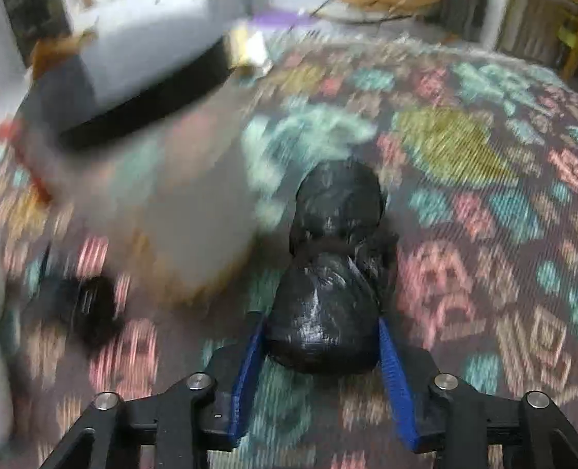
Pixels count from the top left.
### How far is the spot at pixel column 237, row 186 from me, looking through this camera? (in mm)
123 mm

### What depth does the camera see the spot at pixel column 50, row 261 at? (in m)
0.176 m

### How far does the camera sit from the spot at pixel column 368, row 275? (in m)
0.121 m

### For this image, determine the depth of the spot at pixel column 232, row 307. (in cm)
15.3 cm

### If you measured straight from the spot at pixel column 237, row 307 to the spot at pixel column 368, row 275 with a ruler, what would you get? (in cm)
6.8 cm

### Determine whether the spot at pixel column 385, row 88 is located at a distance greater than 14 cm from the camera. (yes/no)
yes

